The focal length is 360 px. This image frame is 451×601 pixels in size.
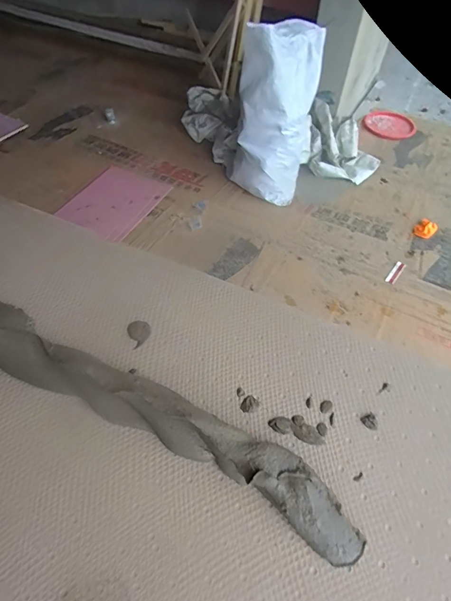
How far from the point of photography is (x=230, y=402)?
762 millimetres

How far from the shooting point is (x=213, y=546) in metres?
0.610

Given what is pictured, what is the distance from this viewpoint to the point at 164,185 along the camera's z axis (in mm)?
1906

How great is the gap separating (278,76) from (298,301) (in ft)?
2.953

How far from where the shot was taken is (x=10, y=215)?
1.147 m

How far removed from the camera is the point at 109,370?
0.742 metres

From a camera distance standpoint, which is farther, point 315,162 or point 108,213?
point 315,162

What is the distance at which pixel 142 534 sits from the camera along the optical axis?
617 mm

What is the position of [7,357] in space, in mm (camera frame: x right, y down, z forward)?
(-479, 125, 792)

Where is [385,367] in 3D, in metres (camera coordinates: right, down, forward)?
(0.363, 0.153, 0.819)

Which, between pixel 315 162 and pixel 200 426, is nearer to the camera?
pixel 200 426

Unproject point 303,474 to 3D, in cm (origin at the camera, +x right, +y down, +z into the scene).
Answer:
(13.8, 30.7, 63.6)

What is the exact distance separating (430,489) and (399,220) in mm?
1440

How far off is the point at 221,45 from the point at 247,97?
3.208 ft

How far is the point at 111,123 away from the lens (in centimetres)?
233.2

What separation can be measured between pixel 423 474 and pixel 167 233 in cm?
134.0

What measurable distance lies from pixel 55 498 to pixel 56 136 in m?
2.281

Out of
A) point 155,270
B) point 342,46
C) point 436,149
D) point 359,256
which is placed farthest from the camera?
point 436,149

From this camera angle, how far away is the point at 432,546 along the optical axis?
613 millimetres

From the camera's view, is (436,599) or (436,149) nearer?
(436,599)

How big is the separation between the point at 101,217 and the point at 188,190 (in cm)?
46.5

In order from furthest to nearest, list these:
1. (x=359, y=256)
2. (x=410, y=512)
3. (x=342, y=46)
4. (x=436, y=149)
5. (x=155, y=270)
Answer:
1. (x=436, y=149)
2. (x=342, y=46)
3. (x=359, y=256)
4. (x=155, y=270)
5. (x=410, y=512)

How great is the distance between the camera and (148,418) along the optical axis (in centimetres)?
69.5
